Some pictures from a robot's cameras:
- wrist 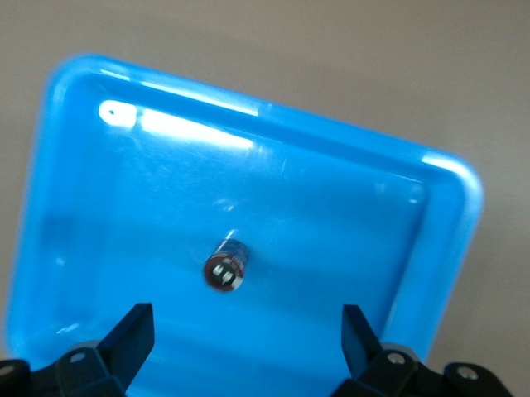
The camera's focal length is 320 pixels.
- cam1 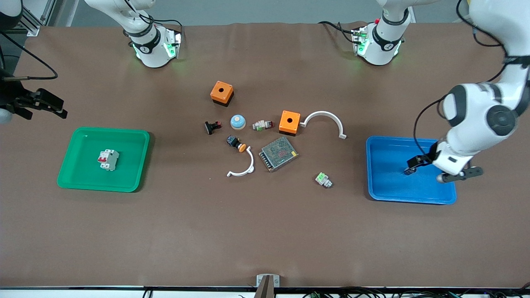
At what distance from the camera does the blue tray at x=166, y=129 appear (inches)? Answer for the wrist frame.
10.3 in

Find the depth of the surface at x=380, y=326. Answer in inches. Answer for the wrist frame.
11.1 in

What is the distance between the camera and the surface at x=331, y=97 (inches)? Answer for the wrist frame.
10.1 in

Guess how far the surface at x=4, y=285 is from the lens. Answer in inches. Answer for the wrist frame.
11.1 in

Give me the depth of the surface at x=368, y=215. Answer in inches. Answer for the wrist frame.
10.6 in

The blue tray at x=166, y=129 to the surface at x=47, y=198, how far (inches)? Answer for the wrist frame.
4.2 in

